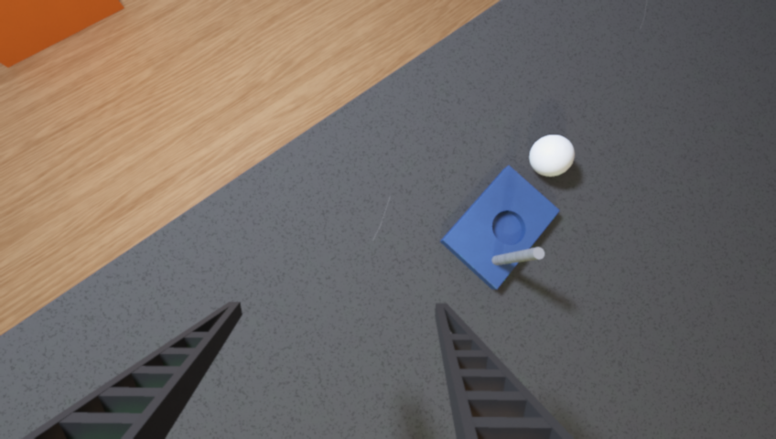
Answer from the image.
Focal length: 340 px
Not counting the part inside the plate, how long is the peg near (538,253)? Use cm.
5.7
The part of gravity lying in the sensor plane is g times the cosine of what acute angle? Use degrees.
77
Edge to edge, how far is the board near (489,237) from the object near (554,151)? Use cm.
1.1
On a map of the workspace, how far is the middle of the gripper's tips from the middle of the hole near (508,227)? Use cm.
13.1
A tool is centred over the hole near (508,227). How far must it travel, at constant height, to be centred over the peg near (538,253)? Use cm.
2.7
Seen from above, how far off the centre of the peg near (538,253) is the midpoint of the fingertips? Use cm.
11.2
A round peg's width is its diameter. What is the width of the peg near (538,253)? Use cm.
0.7
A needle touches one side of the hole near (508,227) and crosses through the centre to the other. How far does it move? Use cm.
2.6
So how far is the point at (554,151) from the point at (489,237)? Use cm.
7.8
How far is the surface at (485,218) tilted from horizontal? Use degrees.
0
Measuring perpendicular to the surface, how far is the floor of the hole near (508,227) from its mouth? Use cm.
0.6
